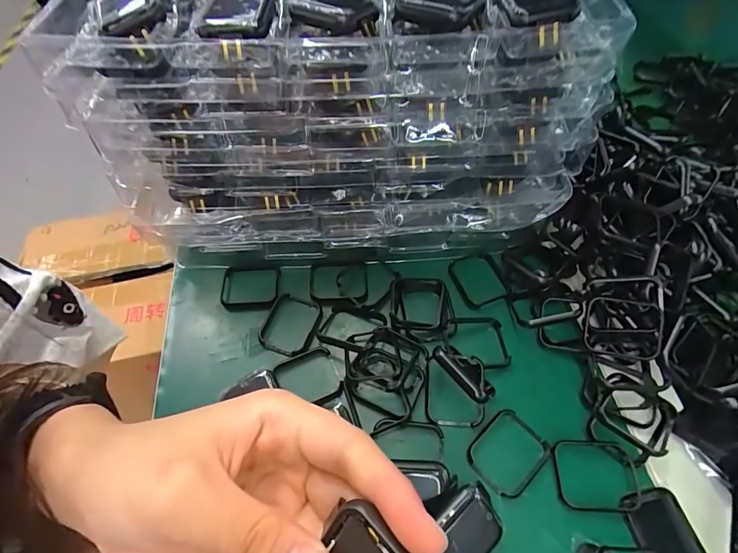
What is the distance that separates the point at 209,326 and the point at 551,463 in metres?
0.261

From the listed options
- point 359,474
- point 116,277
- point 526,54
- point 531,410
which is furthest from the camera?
point 116,277

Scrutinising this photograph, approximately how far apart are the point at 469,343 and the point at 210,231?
204 mm

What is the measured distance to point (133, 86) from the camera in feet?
0.708

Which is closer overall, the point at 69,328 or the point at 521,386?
the point at 521,386

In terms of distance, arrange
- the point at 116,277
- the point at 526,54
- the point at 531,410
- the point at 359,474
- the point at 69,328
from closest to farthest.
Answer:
the point at 359,474, the point at 526,54, the point at 531,410, the point at 69,328, the point at 116,277

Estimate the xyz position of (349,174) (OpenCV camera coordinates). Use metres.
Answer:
(-0.013, -0.064, 0.254)

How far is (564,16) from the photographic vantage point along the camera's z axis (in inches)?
7.99

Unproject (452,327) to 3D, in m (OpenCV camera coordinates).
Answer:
(0.059, 0.036, 0.284)

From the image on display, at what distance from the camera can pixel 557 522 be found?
0.226 meters

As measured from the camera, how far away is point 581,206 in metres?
0.292

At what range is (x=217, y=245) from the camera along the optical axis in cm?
30.5

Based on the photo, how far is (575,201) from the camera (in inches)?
11.52

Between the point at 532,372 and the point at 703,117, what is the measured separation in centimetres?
31.7

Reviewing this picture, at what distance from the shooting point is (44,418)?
0.606 ft

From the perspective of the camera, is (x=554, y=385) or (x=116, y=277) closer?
(x=554, y=385)

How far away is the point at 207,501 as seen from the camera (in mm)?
127

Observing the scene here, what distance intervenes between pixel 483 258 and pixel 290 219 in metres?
0.156

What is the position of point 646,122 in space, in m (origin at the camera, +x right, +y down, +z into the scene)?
(0.282, -0.157, 0.408)

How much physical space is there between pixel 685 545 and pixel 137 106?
0.392 metres

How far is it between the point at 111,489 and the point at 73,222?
0.821 metres

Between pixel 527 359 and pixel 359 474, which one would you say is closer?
pixel 359 474

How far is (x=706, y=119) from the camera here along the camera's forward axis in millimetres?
379
